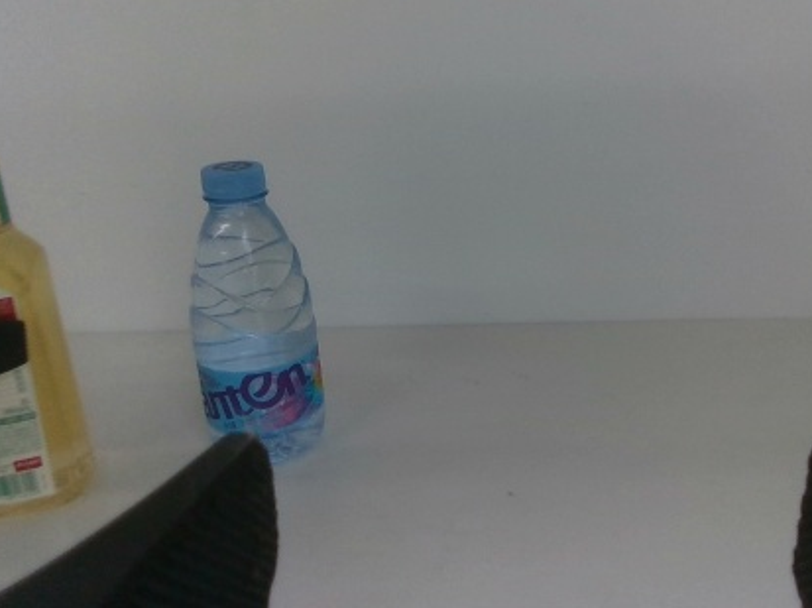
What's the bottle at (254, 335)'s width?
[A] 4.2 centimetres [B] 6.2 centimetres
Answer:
[B] 6.2 centimetres
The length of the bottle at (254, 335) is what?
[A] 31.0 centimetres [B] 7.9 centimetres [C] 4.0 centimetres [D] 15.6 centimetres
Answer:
[D] 15.6 centimetres
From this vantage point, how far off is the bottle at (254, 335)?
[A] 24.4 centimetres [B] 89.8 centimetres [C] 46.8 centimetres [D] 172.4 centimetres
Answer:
[C] 46.8 centimetres
